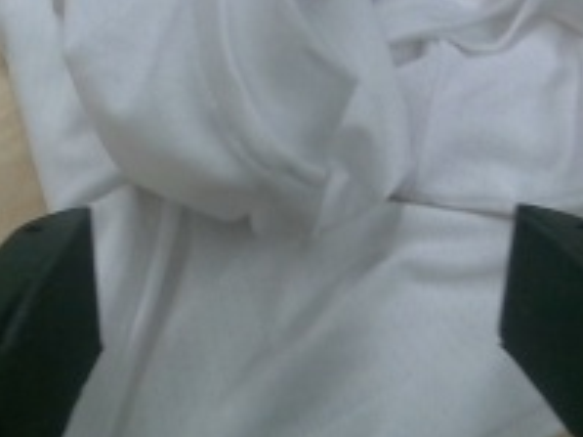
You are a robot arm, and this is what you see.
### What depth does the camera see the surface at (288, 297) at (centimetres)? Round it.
The distance from the camera to the surface at (288, 297) is 14 centimetres.

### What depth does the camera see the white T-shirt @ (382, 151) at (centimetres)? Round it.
The distance from the camera to the white T-shirt @ (382, 151) is 14 centimetres.

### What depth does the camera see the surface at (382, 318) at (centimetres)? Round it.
The distance from the camera to the surface at (382, 318) is 14 centimetres.

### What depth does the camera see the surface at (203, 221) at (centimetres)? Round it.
The distance from the camera to the surface at (203, 221) is 15 centimetres.

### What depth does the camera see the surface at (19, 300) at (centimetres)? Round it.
The distance from the camera to the surface at (19, 300) is 7 centimetres.

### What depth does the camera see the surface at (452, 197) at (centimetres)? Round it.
The distance from the camera to the surface at (452, 197) is 15 centimetres.

